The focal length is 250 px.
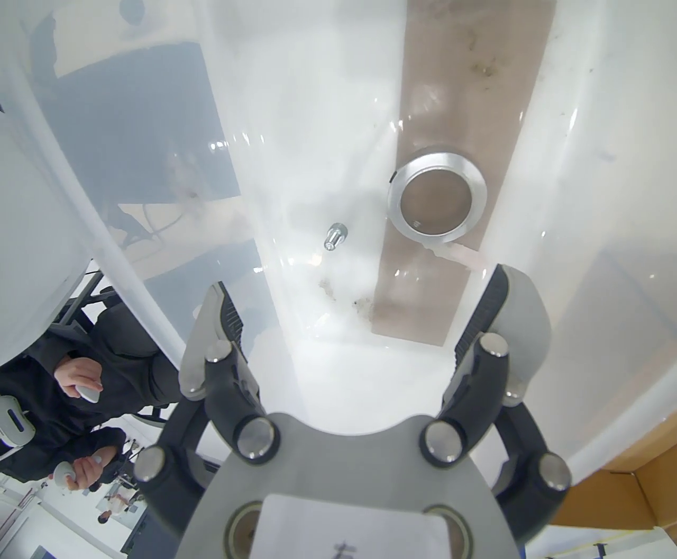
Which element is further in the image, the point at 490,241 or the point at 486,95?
the point at 490,241

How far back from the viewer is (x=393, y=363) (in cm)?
24.7

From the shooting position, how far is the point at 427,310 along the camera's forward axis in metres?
0.198

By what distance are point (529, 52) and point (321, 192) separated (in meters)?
0.117

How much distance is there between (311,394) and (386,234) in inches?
10.00

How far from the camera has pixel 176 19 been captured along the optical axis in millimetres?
108

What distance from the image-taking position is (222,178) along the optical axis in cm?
14.8

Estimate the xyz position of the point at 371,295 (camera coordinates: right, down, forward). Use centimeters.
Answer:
(2.1, 2.2, 20.0)

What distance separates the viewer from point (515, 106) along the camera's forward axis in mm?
113

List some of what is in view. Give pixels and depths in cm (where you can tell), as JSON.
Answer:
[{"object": "silver metal ring", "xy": [438, 198]}, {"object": "small silver bolt", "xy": [335, 235], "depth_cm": 16.4}, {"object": "clear plastic container", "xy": [592, 159]}]

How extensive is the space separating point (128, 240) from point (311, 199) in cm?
9.9

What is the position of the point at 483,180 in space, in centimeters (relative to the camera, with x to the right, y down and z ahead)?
(6.7, -4.2, 12.2)

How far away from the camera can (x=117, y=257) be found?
0.282 feet

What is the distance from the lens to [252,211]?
0.569 ft

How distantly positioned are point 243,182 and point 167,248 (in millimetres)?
73

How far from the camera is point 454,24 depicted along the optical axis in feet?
0.330

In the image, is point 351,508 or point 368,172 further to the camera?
point 368,172
